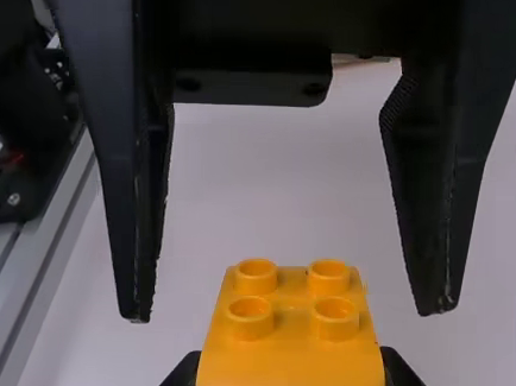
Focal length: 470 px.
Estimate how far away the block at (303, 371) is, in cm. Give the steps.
Actual size: about 3.1 cm
Edges: (197, 371), (383, 371)
Size in pixels = 383 - 197 = 186 px
Depth = focal length * actual size / size in pixels = 470 * 3.1 / 186 = 7.8 cm
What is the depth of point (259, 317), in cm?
8.5
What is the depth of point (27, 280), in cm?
33.6
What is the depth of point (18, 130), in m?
0.371
